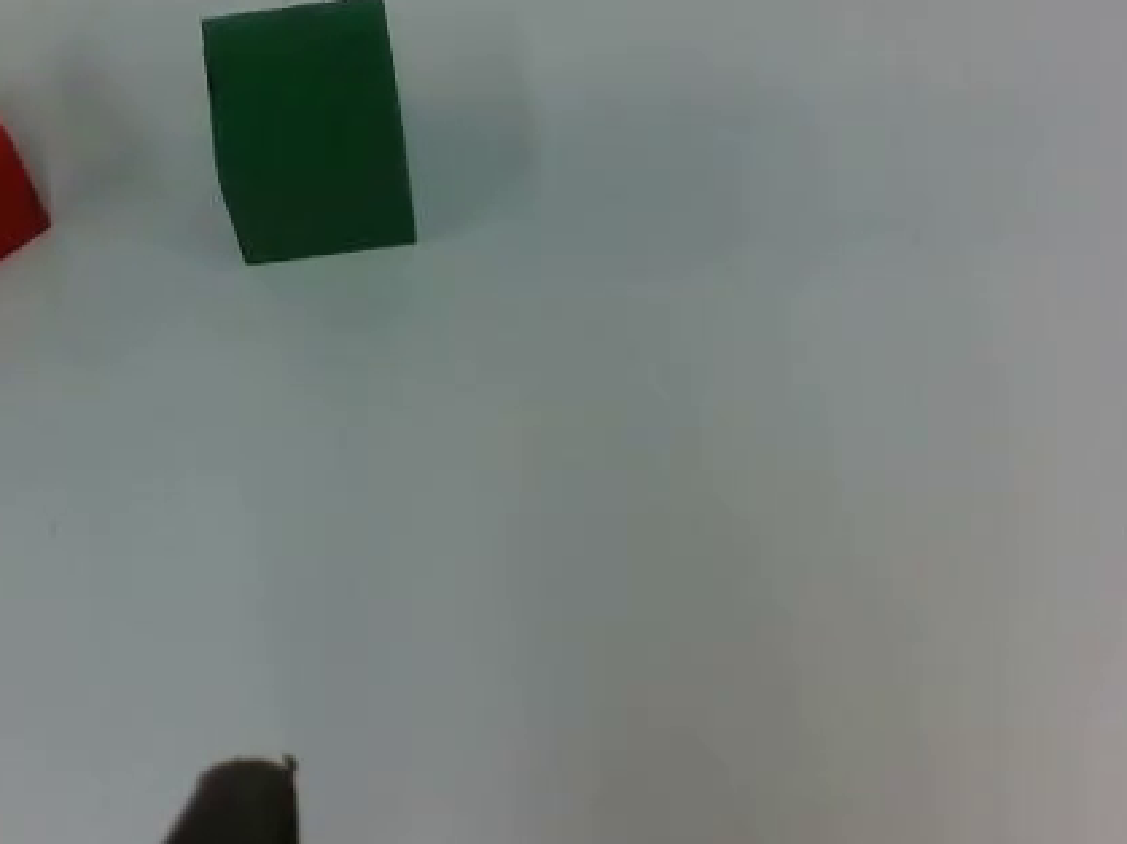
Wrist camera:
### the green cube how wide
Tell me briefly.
It's about 4.9 cm across.

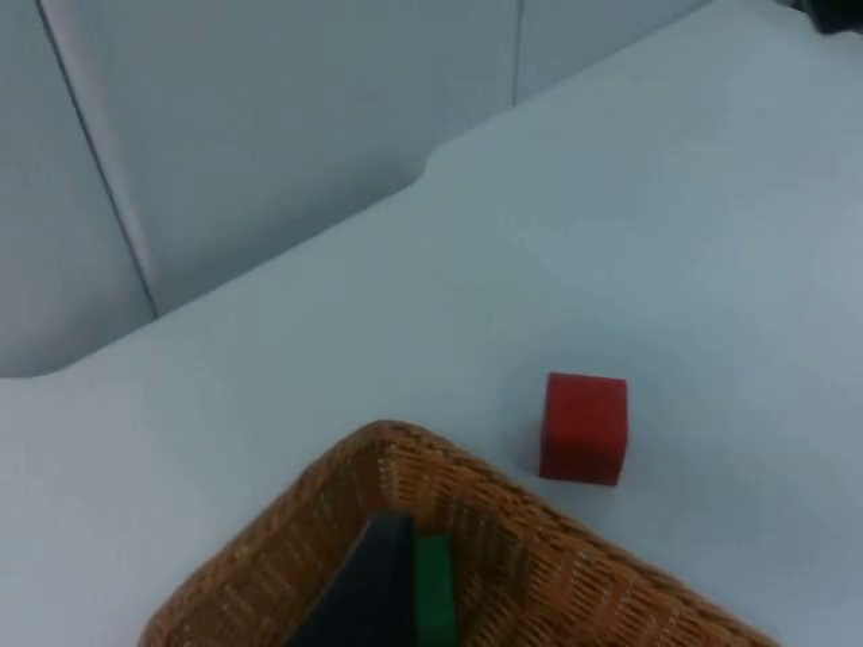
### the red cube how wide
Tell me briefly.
It's about 5.1 cm across.

